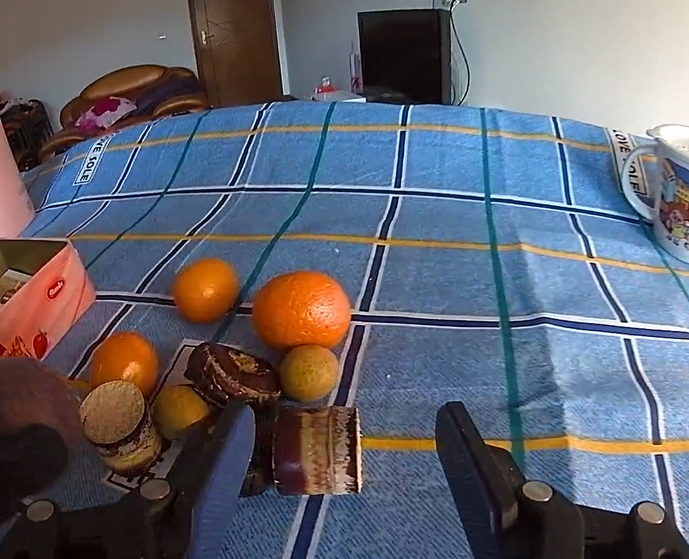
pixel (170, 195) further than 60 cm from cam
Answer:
nope
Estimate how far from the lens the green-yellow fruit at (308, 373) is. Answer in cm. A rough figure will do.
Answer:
The distance from the camera to the green-yellow fruit at (308, 373) comes out to 17 cm.
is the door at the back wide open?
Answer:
no, it's shut
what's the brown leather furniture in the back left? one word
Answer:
sofa
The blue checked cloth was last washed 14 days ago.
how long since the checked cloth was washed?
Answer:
14 days
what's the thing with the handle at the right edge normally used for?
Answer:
holding drinks
